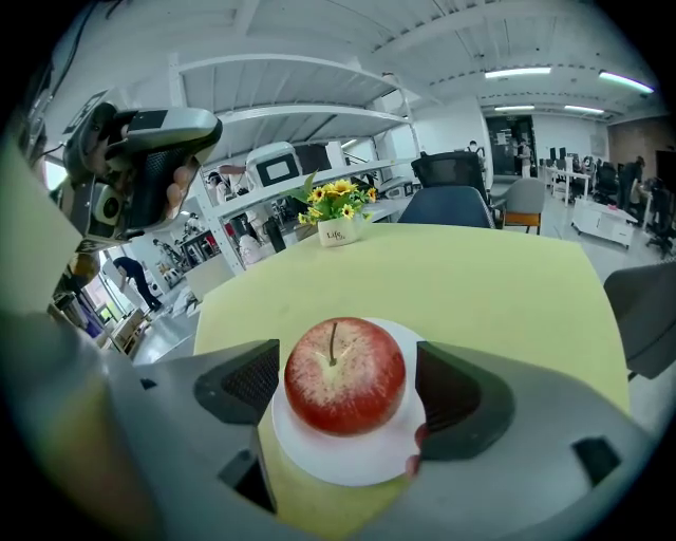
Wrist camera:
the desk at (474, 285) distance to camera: 186 mm
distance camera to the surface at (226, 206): 632 mm
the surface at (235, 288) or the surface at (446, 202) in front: the surface at (235, 288)
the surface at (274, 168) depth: 804 mm
